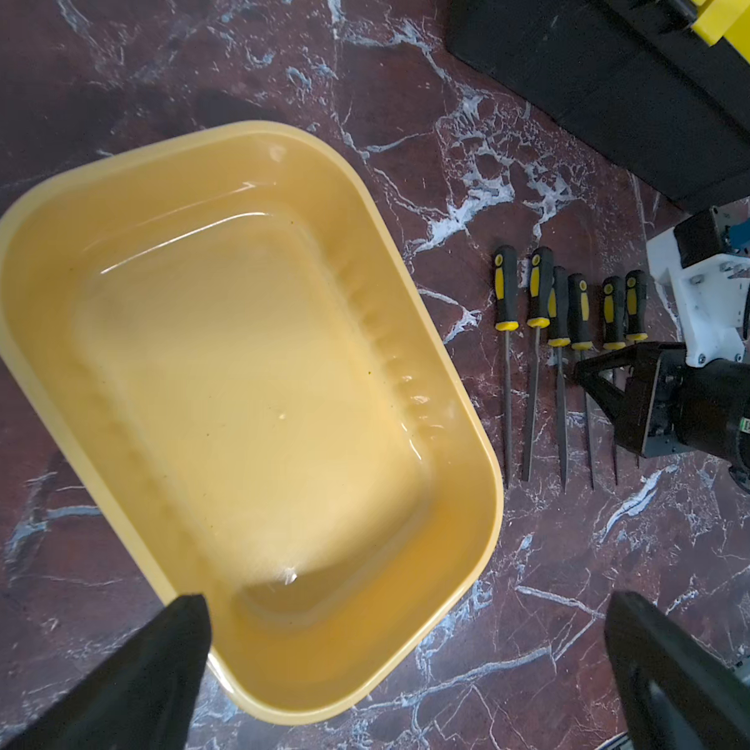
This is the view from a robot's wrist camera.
Would the jaws have to travel up or down in the wrist-cam image to be aimed directly at the storage box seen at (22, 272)?
up
For this image, determine the depth of the storage box. In centimetres, please. Roughly is fine. Number only.
16
Horizontal alignment with the storage box requires moving which way, left or right?
left
